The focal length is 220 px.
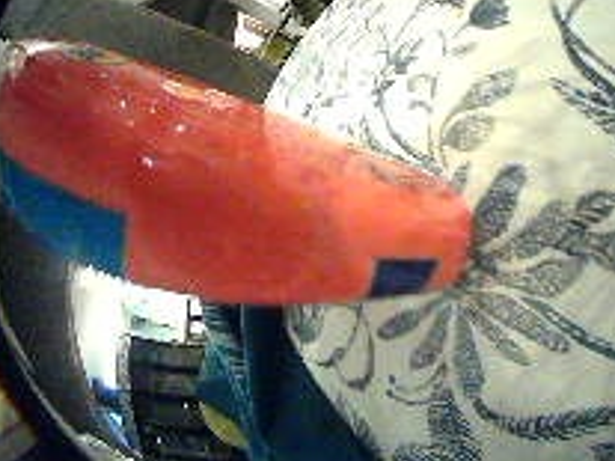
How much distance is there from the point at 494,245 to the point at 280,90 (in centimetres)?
51.8

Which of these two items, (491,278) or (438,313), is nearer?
(491,278)

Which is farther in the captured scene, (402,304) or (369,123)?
(369,123)

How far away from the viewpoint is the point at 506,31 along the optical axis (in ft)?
0.166

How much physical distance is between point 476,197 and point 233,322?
0.237 metres

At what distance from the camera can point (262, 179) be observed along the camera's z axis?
0.039 meters

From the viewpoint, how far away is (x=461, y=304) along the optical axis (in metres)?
0.077

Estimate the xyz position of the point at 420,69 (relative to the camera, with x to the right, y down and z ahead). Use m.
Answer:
(0.067, -0.100, 0.104)

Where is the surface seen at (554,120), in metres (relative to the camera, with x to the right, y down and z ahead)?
(0.088, -0.036, 0.042)

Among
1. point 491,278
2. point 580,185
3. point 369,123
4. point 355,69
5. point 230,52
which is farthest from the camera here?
point 230,52

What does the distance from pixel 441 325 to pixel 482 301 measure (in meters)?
0.022

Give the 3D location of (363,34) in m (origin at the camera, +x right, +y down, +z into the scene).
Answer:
(0.047, -0.207, 0.176)

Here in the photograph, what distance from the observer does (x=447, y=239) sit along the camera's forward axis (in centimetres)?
6.3

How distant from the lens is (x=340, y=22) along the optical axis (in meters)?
0.246

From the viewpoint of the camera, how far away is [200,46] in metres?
1.180

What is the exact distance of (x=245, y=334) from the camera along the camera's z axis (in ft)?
0.642

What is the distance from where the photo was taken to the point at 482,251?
71 mm

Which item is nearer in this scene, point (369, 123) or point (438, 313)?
point (438, 313)

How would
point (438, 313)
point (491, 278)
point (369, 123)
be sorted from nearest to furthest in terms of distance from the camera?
point (491, 278)
point (438, 313)
point (369, 123)

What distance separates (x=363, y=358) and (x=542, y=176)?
0.428 ft

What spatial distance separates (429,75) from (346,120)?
8.7 cm

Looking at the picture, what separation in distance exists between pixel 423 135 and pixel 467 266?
0.237ft

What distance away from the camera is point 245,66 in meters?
1.317
